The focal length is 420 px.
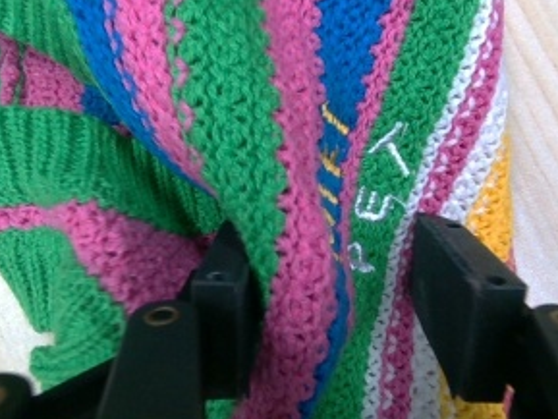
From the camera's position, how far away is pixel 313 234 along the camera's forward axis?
71 millimetres

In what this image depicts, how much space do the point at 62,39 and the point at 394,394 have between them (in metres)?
0.102

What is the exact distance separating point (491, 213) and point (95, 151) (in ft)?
0.287

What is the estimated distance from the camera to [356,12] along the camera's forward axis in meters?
0.088

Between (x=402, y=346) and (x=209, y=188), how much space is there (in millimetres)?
53

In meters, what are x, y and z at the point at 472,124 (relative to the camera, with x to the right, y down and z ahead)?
(0.042, -0.019, 0.090)

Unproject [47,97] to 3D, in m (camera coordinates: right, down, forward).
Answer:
(-0.053, -0.026, 0.099)

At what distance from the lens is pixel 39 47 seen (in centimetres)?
9.5

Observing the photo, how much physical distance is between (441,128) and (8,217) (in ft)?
0.312

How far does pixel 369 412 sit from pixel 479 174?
0.057m

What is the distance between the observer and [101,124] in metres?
0.094

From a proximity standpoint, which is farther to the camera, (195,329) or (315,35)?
(315,35)

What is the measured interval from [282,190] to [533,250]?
0.082m

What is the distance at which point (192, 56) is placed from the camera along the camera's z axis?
6.9 cm

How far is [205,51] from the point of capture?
0.224ft

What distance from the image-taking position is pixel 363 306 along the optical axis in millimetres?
91

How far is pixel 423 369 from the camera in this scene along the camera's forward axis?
0.088 meters

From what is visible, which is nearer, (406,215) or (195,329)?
(195,329)

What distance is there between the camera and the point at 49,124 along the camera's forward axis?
91mm

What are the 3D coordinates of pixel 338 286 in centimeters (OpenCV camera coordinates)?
(1.1, 1.3, 7.3)
